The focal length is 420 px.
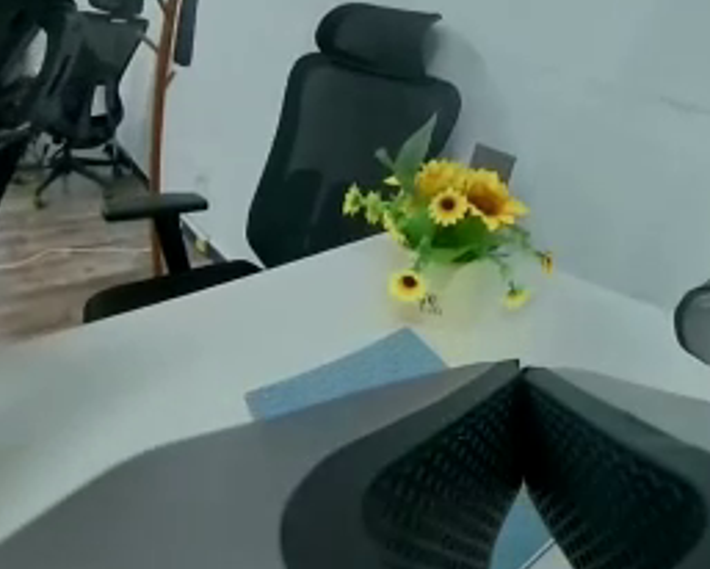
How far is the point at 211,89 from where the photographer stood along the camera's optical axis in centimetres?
173.1

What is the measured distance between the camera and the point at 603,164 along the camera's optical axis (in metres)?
0.654

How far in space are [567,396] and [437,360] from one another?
279 millimetres

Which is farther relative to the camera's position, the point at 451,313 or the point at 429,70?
the point at 429,70

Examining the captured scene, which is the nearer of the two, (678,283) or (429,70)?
(678,283)

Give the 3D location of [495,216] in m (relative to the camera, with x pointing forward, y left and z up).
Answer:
(0.393, -0.135, 0.063)

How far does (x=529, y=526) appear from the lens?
257 mm

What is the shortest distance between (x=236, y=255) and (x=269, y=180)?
0.804 meters

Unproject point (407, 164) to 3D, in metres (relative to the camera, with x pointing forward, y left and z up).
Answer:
(0.410, -0.048, 0.118)

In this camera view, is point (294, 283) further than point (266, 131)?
No

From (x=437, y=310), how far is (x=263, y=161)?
122.4 centimetres

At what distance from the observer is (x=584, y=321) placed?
18.67 inches

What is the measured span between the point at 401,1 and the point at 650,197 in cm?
76.5

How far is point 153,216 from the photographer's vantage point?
965 millimetres

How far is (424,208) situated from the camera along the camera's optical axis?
39.7cm

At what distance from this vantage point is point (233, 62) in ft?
5.092

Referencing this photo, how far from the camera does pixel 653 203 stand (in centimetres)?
60.8

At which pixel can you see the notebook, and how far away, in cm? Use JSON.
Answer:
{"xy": [335, 385], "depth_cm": 35.9}
